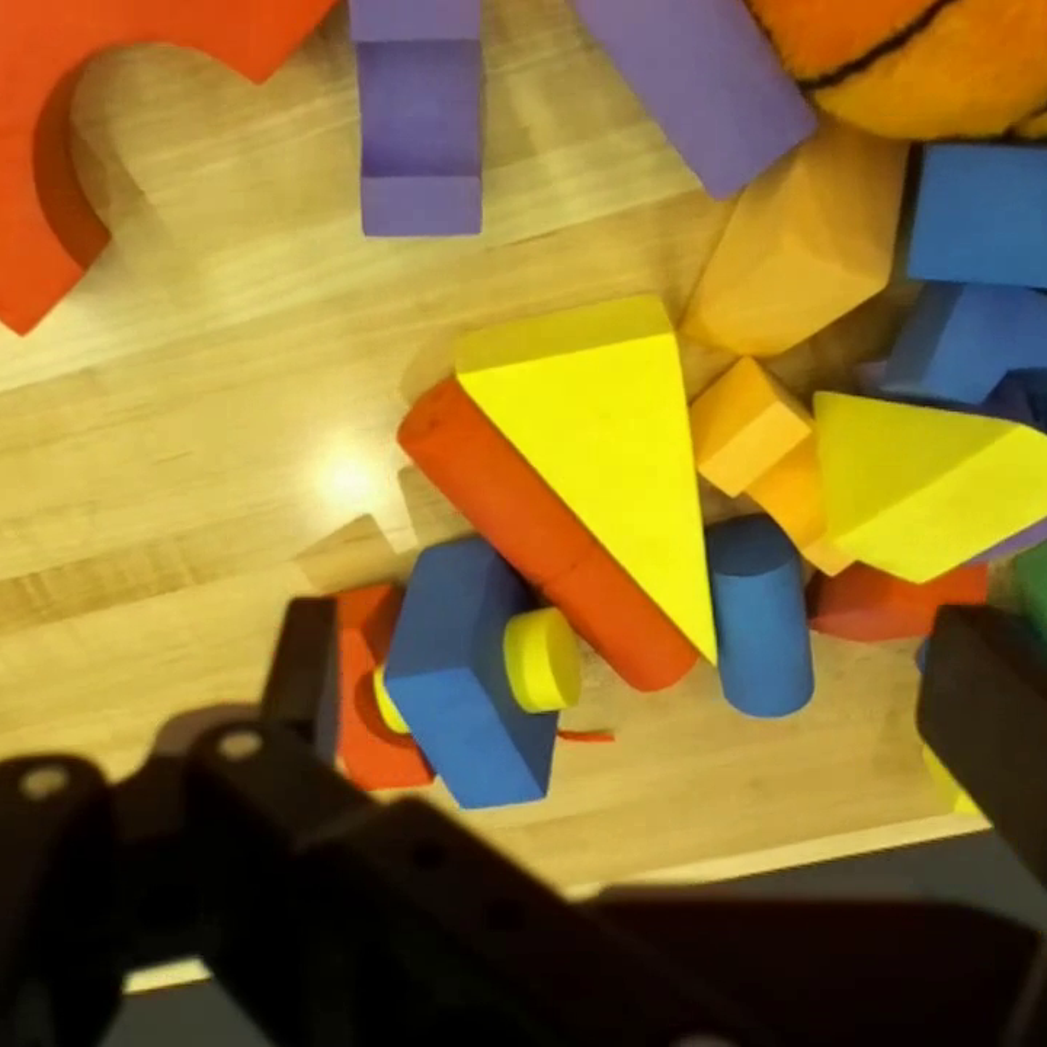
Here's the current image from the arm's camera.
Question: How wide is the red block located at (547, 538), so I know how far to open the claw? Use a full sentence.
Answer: The real width of the red block located at (547, 538) is roughly 3.1 cm.

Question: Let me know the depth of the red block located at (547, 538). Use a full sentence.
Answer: The estimated depth of the red block located at (547, 538) from the camera is 39.7 cm.

